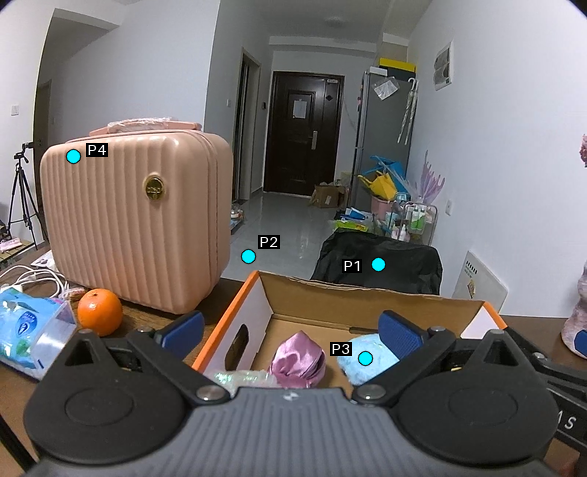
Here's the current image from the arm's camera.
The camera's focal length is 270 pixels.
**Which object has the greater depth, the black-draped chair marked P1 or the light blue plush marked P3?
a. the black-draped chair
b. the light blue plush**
a

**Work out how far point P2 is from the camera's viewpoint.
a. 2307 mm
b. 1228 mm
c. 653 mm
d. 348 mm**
a

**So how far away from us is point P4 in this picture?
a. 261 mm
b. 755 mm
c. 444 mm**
a

